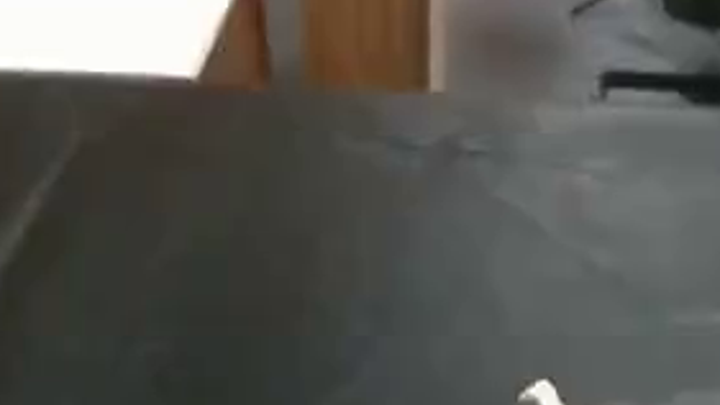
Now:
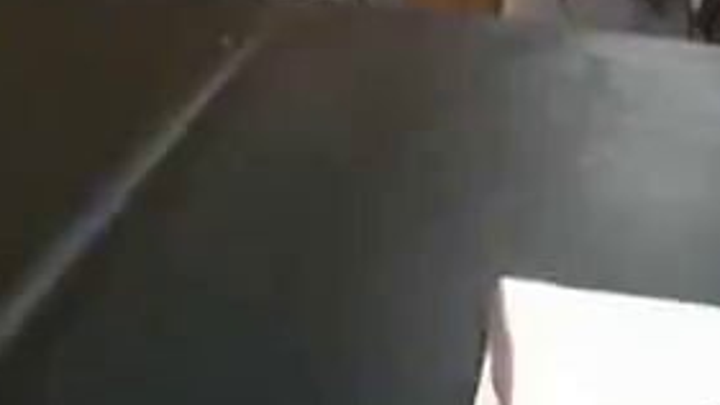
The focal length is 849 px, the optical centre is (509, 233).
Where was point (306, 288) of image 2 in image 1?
out of view
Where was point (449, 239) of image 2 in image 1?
out of view
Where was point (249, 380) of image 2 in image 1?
out of view
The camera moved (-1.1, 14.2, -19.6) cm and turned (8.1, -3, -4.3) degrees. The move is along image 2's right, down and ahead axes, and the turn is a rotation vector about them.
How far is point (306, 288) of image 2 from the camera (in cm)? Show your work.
Same point in image 1: out of view, so can't triangulate
Depth by eye ≈ 32.8 cm
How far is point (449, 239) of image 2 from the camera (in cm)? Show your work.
Same point in image 1: out of view, so can't triangulate
Depth by eye ≈ 36.9 cm
